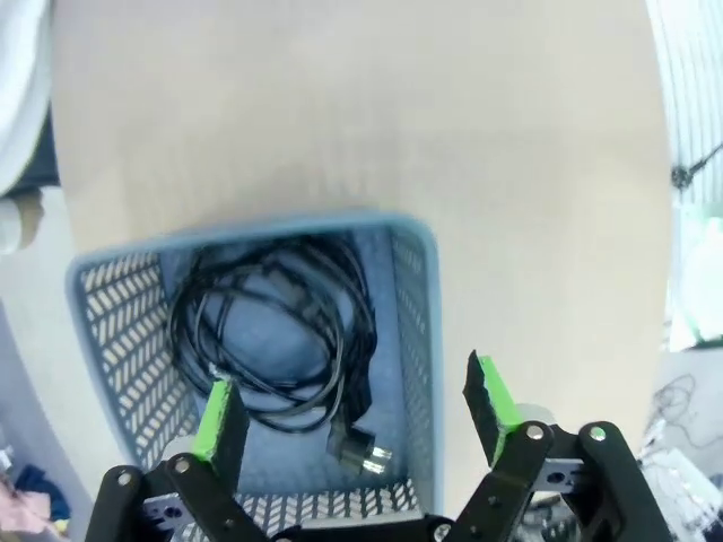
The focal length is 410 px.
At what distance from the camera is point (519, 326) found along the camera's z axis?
0.365 metres

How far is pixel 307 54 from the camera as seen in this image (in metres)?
0.293

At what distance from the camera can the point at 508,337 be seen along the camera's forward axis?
36.7 cm

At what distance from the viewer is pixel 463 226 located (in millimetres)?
337

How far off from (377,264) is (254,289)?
0.106 m

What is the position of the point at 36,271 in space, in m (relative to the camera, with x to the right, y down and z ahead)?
(-1.247, -0.020, 1.214)

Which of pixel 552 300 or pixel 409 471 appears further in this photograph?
pixel 409 471

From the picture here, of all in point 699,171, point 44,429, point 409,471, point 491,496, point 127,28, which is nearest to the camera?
point 491,496

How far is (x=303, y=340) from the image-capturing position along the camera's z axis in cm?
35.5

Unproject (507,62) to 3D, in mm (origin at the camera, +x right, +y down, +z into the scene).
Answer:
(122, -181, 299)

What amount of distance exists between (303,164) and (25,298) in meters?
1.604

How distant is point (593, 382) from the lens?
0.388m

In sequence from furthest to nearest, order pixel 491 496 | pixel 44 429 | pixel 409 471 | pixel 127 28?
pixel 44 429
pixel 409 471
pixel 127 28
pixel 491 496

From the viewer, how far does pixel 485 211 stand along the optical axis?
0.334 m

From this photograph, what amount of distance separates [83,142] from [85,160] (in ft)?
0.057

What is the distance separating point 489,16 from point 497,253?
20.9cm

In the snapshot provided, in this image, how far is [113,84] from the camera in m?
0.286

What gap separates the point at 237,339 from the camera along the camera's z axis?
352 mm

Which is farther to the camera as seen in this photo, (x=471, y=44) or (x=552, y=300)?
(x=552, y=300)

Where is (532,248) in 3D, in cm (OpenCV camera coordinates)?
(15.2, -2.5, 34.5)

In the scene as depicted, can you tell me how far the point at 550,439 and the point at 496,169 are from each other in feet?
0.903

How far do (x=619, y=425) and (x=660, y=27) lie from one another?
56.8cm
